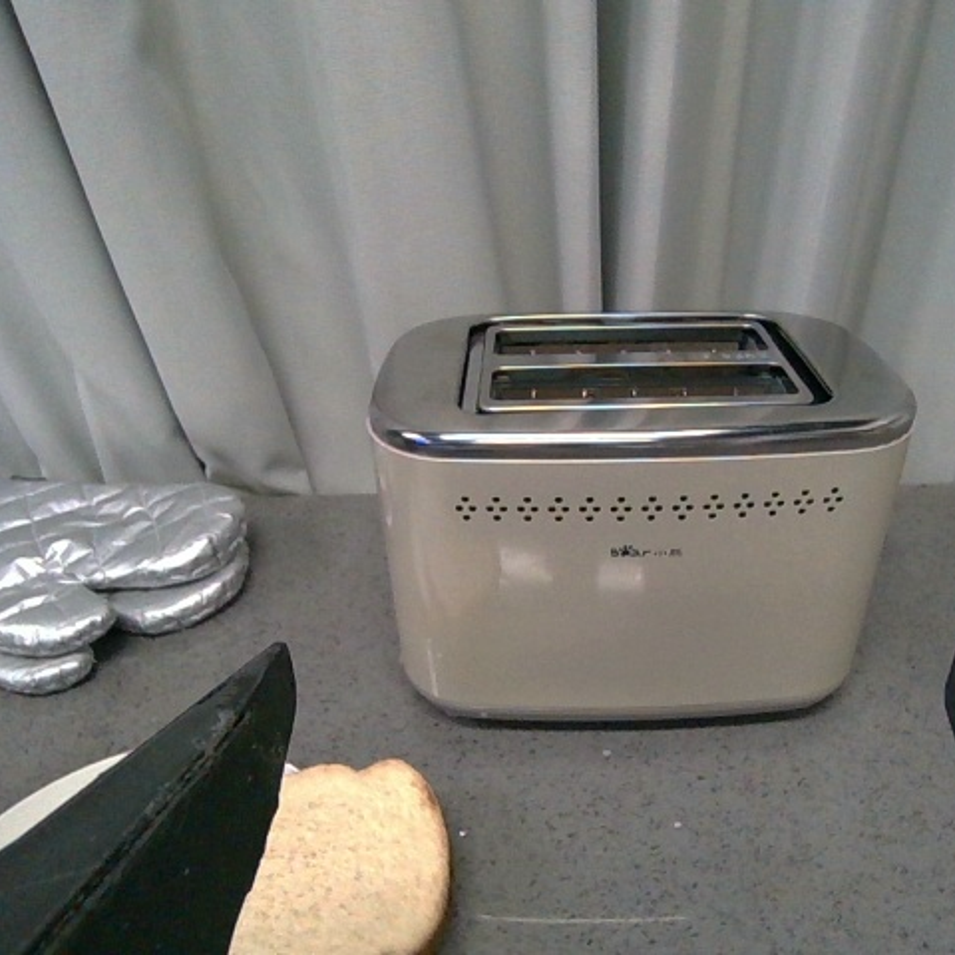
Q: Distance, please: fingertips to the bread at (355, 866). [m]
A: 0.274 metres away.
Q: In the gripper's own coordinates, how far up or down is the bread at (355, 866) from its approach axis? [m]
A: Go 0.228 metres down.
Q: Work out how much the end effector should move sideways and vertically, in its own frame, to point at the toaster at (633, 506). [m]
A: It's 0.032 metres right and 0.109 metres down.
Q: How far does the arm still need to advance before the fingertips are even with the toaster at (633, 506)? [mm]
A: 217 millimetres more.
